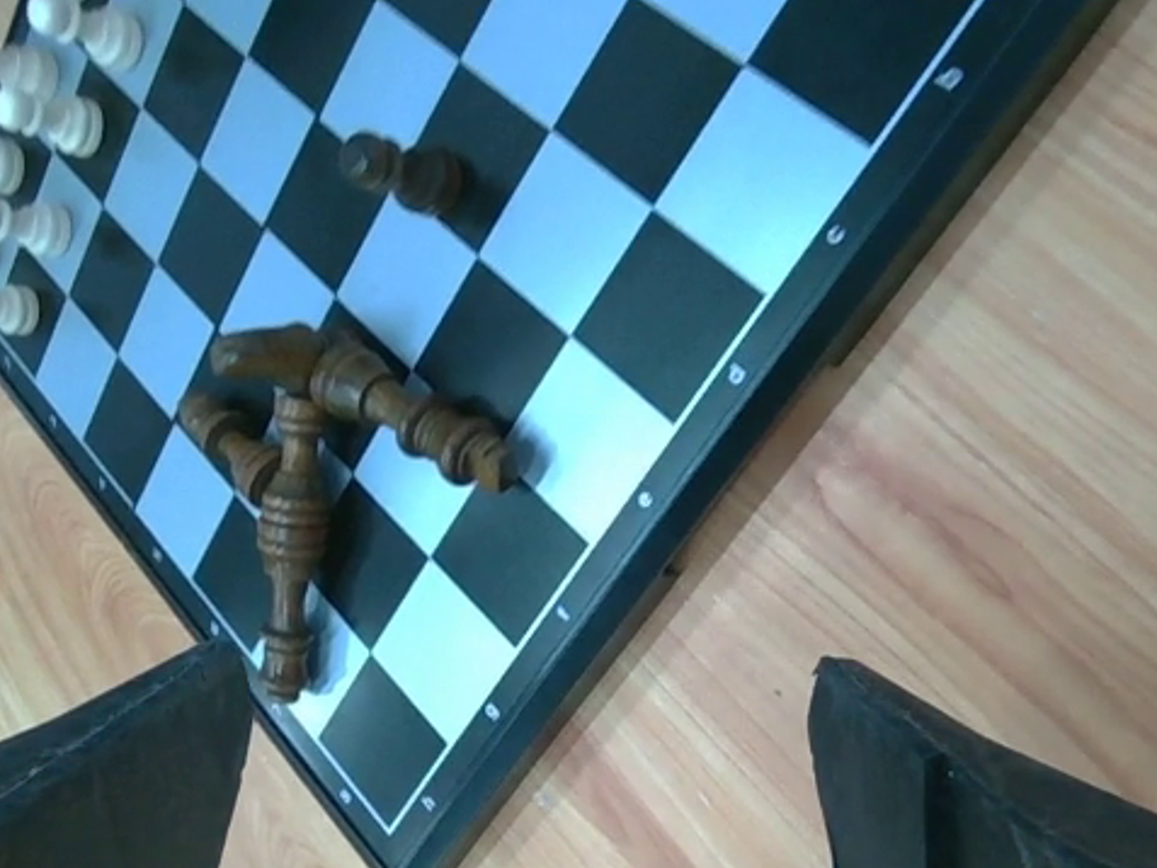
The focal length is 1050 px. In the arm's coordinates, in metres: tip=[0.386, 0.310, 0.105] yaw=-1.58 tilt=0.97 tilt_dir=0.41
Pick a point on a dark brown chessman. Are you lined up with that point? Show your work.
Dark brown chessman: at (408, 173)
Spot straight below the gripper: (751, 618)
Offset right in the image ≈ -0.071 m
Offset up in the image ≈ 0.099 m
Image right, in the arm's axes = (cos(yaw), sin(yaw)) = (cos(-1.58), sin(-1.58)) = (-0.009, -1.000)
Image up, in the arm's axes = (-sin(yaw), cos(yaw)) = (1.000, -0.009)
Move = offset right * image right + offset up * image up = -0.071 * (-0.009, -1.000) + 0.099 * (1.000, -0.009) = (0.100, 0.070) m
Goal = tip + move = (0.386, 0.310) + (0.100, 0.070) = (0.486, 0.380) m
Distance to move = sqrt(0.100^2 + 0.070^2) = 0.122 m
Lined up (within 0.02 m)? 0.122 >= 0.02, so no
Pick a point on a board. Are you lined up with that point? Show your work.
Board: at (731, 139)
Spot straight below the gripper: (751, 618)
Offset right in the image ≈ 0.003 m
Offset up in the image ≈ 0.095 m
Image right, in the arm's axes = (cos(yaw), sin(yaw)) = (cos(-1.58), sin(-1.58)) = (-0.009, -1.000)
Image up, in the arm's axes = (-sin(yaw), cos(yaw)) = (1.000, -0.009)
Move = offset right * image right + offset up * image up = 0.003 * (-0.009, -1.000) + 0.095 * (1.000, -0.009) = (0.095, -0.004) m
Goal = tip + move = (0.386, 0.310) + (0.095, -0.004) = (0.481, 0.306) m
Distance to move = sqrt(0.095^2 + (-0.004)^2) = 0.095 m
Lined up (within 0.02 m)? 0.095 >= 0.02, so no
